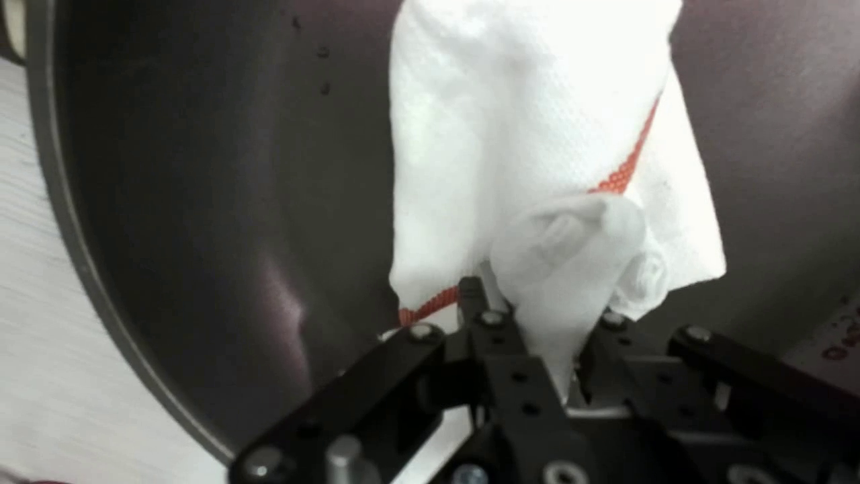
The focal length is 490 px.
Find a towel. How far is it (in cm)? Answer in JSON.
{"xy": [541, 123], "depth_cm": 13.4}
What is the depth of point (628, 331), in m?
0.125
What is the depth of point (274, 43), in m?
0.161
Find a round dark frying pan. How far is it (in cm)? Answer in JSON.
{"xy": [210, 101], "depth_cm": 16.5}
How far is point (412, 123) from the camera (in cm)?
15.1
